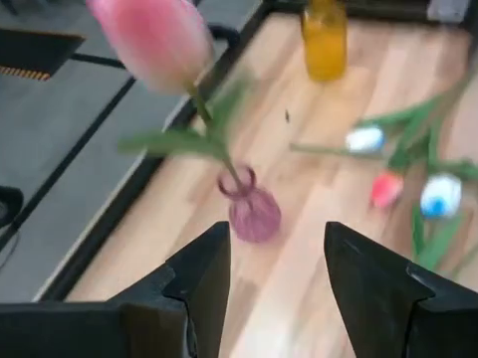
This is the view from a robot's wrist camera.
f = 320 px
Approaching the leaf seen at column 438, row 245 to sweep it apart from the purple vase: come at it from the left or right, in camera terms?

Left

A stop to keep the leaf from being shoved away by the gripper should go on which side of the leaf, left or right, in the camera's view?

Right

